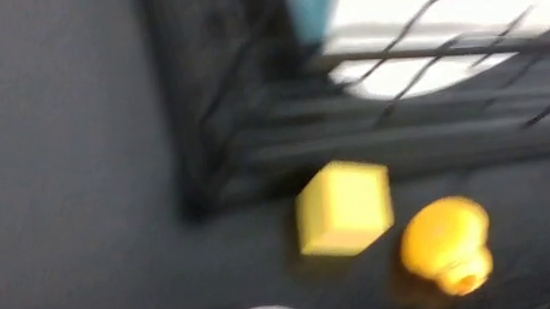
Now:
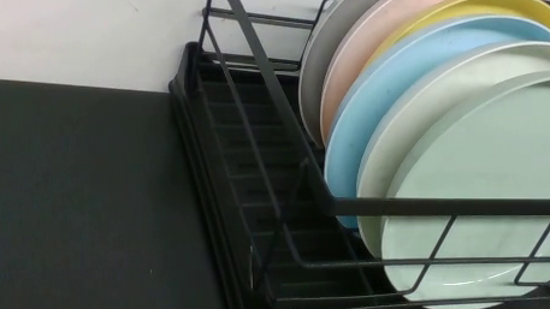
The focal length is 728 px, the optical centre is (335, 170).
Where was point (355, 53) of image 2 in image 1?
out of view
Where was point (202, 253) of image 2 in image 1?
[136, 67]
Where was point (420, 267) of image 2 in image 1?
[387, 98]
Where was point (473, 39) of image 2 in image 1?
out of view
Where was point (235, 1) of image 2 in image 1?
out of view
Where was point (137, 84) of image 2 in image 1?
out of view
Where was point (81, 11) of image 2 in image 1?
out of view
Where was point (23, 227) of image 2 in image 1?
out of view
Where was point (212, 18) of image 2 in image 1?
out of view
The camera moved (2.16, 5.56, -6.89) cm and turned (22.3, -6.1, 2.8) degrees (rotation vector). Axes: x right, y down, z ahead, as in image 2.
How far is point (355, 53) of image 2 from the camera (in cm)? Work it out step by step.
Match in image 1: out of view, so can't triangulate
Estimated depth ≈ 48.3 cm
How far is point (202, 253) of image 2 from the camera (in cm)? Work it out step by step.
Match in image 1: (136, 67)
Lens distortion: small
With the camera's turn undone = (136, 67) rotated by (-22.3, 6.1, -2.8) degrees = (217, 362)
Disparity in y = 362 - 253 = 109 px
Pixels from centre = 362 - 170 = 192 px
Depth = (focal length · move down - pixels from centre · move ahead) / disparity = (728 · 5.56 - 192 · (-6.89)) / 109 = (4047.68 - (-1322.88)) / 109 = 5370.56 / 109 = 49.3 cm
